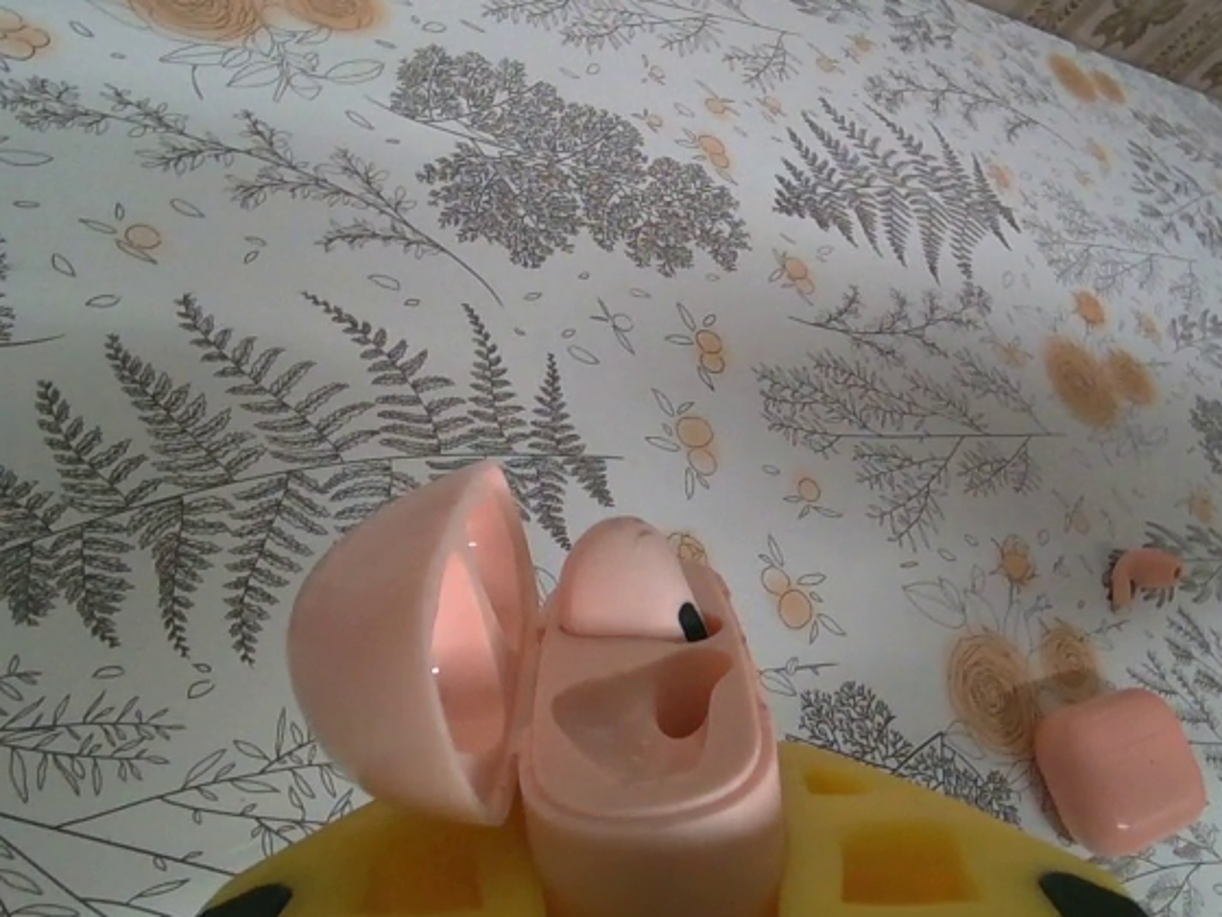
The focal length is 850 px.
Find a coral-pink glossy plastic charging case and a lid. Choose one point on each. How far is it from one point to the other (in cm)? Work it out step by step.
Coral-pink glossy plastic charging case: at (450, 691), depth: about 6.1 cm
Lid: at (411, 629), depth: about 5.7 cm
Offset in the image plane: about 0.5 cm
Depth offset = 6.1 - 5.7 = 0.4 cm
Total distance = sqrt(offset in the image plane^2 + depth offset^2) = sqrt(0.5^2 + 0.4^2) = 0.6 cm
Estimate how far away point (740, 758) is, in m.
0.062
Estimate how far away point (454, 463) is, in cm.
22.2
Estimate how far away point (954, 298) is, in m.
0.362
